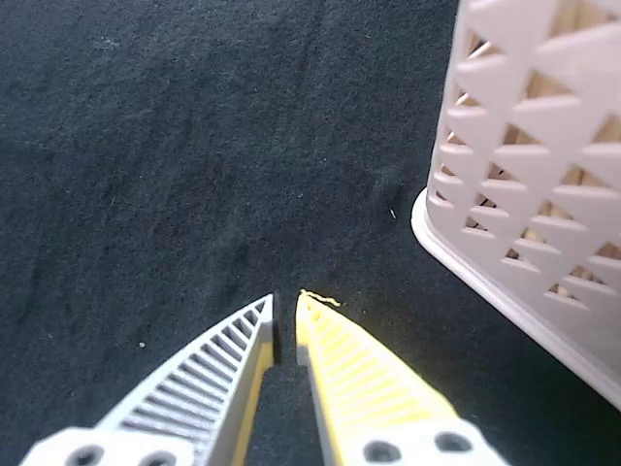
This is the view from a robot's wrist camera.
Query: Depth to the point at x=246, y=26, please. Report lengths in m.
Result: Close to 0.241 metres.
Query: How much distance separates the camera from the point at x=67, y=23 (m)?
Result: That's 0.262 metres.
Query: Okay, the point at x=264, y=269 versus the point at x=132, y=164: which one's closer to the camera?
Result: The point at x=264, y=269 sits closer.
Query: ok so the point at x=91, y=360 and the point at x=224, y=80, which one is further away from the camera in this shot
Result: the point at x=224, y=80
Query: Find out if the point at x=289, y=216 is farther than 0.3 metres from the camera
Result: no
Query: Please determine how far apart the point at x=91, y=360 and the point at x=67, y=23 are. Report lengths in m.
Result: Somewhere around 0.201 metres.
